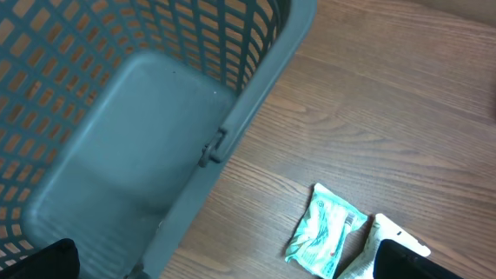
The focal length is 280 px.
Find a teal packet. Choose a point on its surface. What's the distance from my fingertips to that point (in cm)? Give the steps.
Where the fingertips would meet: at (218, 255), depth ~ 9.5 cm
Teal packet: at (333, 218), depth ~ 40.4 cm
Forward = object depth - fingertip depth = 40.4 - 9.5 = 30.9 cm
Right of the fingertips ~ 16.2 cm
Down from the fingertips ~ 5.6 cm
Straight-line distance = sqrt(forward**2 + right**2 + down**2) = sqrt(30.9**2 + 16.2**2 + 5.6**2) = 35.3 cm
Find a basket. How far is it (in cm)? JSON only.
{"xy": [104, 90], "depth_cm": 46.6}
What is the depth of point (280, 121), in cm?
46.9
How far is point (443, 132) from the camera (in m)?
0.443
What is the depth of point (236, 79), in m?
0.421
